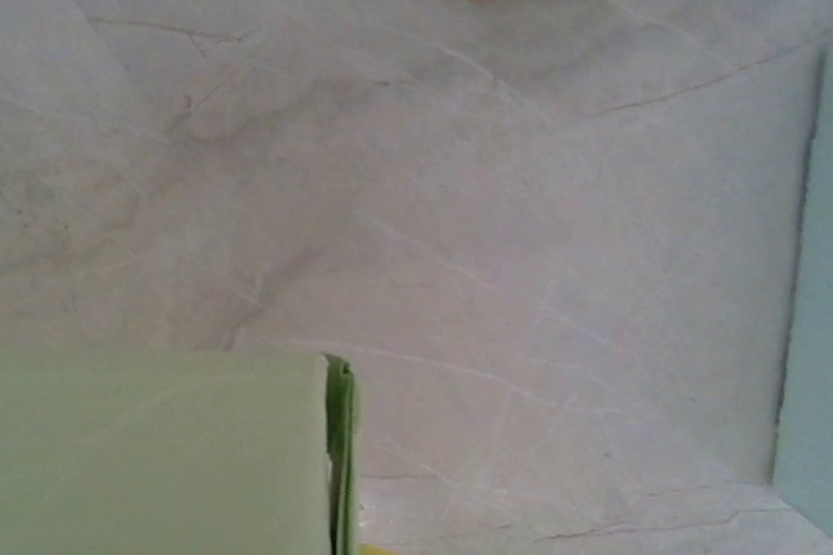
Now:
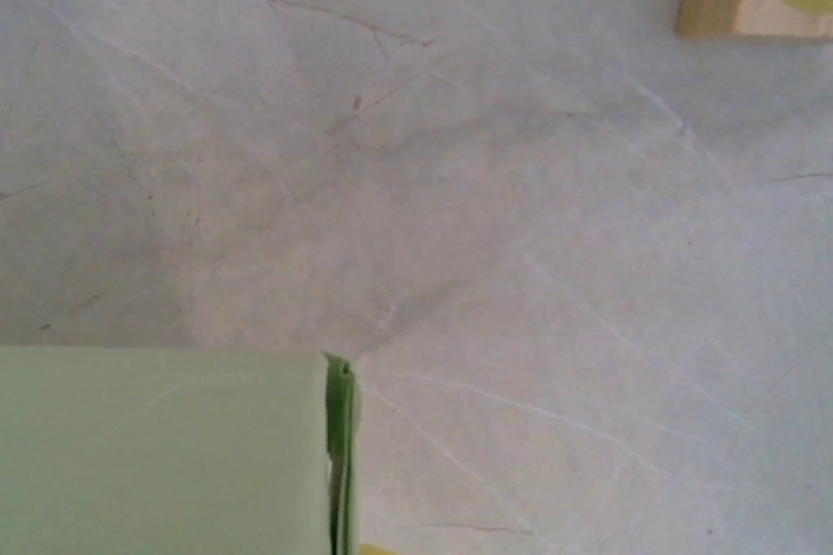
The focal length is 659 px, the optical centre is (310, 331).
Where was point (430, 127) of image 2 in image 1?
[259, 113]
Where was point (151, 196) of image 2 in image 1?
[20, 211]
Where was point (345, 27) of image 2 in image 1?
[163, 36]
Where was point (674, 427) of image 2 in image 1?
[550, 358]
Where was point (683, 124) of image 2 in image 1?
[494, 76]
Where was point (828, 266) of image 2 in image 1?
[664, 188]
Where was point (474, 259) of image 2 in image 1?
[324, 227]
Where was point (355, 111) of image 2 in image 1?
[187, 108]
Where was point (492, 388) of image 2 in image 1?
[367, 344]
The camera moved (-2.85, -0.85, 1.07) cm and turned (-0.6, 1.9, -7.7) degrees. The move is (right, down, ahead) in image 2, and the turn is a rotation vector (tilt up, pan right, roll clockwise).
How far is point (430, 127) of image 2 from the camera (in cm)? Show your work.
Match in image 1: (259, 113)
Lens distortion: small
With the camera's turn undone = (259, 113) rotated by (0.6, -1.9, 7.7) degrees = (267, 98)
Disparity in x = 267 - 430 = -163 px
Pixels from centre = 267 - 310 = -43 px
Depth = (focal length * move right - pixels from centre * move ahead) / disparity = (659 * (-2.85) - (-43) * 1.07) / (-163) = (-1878.15 - (-46.01)) / (-163) = -1832.14 / (-163) = 11.2 cm
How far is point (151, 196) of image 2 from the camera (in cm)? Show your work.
Match in image 1: (20, 211)
Lens distortion: small
With the camera's turn undone = (20, 211) rotated by (0.6, -1.9, 7.7) degrees = (13, 162)
Disparity in x = 13 - 151 = -138 px
Pixels from centre = 13 - 310 = -297 px
Depth = (focal length * move right - pixels from centre * move ahead) / disparity = (659 * (-2.85) - (-297) * 1.07) / (-138) = (-1878.15 - (-317.79)) / (-138) = -1560.36 / (-138) = 11.3 cm
